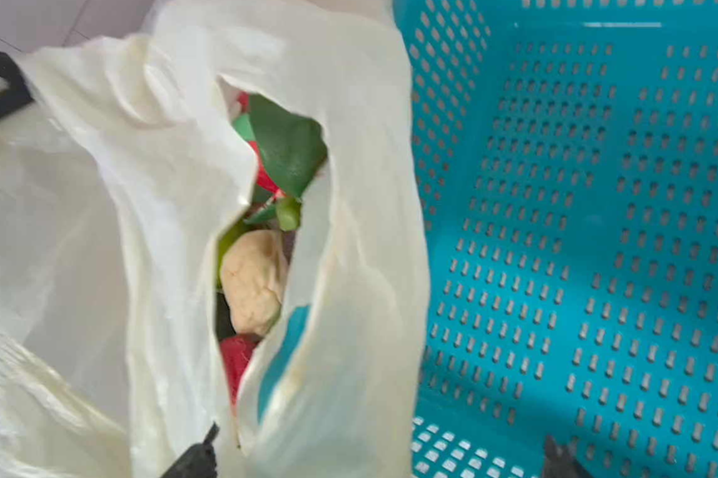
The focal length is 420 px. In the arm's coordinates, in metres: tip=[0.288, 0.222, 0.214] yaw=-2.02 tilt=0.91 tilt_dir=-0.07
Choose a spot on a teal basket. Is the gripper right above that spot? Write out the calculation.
Teal basket: pixel (707, 215)
Spot straight below the gripper: (518, 411)
Gap right in the picture ≈ 0.118 m
Gap up in the picture ≈ 0.101 m
Picture right, in the arm's axes = (cos(yaw), sin(yaw)) = (cos(-2.02), sin(-2.02)) = (-0.434, -0.901)
Picture up, in the arm's axes = (-sin(yaw), cos(yaw)) = (0.901, -0.434)
Move = gap right × picture right + gap up × picture up = 0.118 × (-0.434, -0.901) + 0.101 × (0.901, -0.434) = (0.040, -0.150) m
Target = tip + move = (0.288, 0.222) + (0.040, -0.150) = (0.328, 0.072) m
Distance to move = √(0.040² + (-0.150)²) = 0.155 m
Lined up (within 0.02 m)? 0.155 ≥ 0.02, so no
